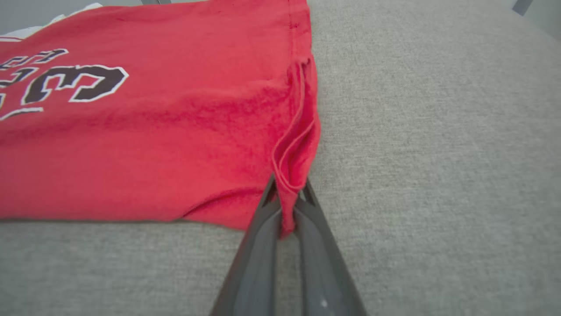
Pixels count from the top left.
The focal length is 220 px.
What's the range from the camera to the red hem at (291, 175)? 9.5 centimetres from the camera.
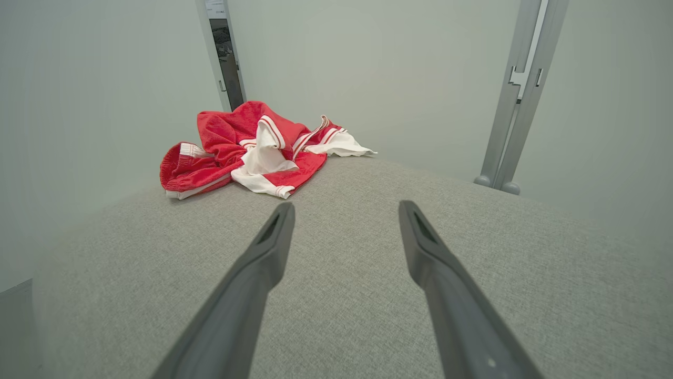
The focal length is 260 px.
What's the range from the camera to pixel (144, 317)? 23.0 centimetres from the camera.
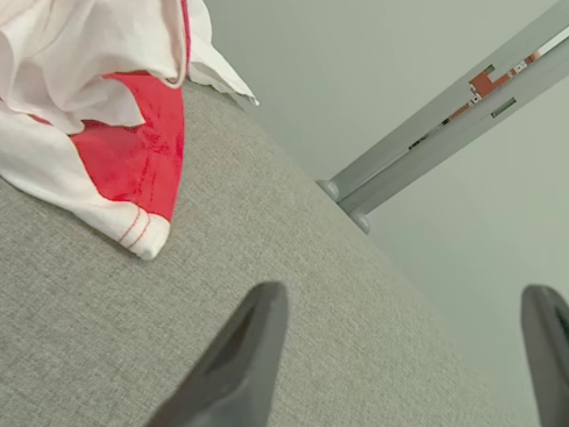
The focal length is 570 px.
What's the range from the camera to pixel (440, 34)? 67.6 centimetres from the camera.
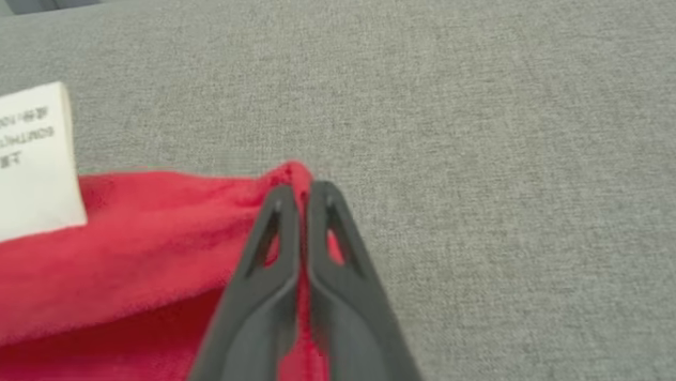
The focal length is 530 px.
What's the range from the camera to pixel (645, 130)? 20.3 centimetres from the camera.
